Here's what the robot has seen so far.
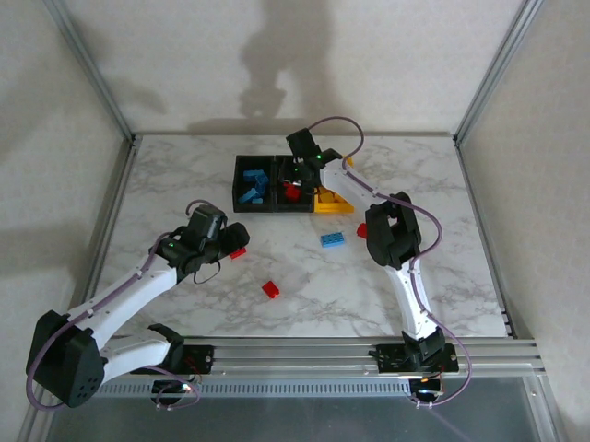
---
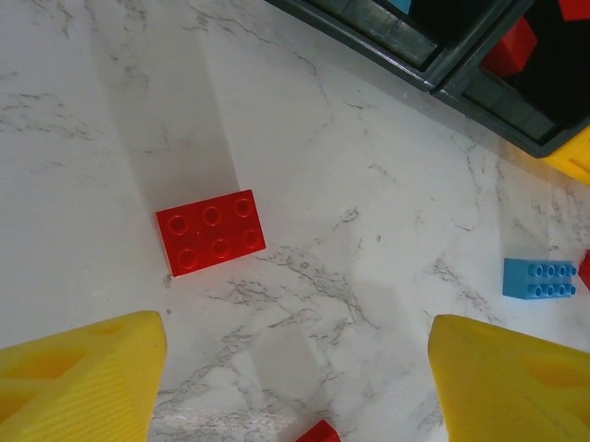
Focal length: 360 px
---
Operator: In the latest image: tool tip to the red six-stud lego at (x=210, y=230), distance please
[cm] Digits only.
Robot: 9.0
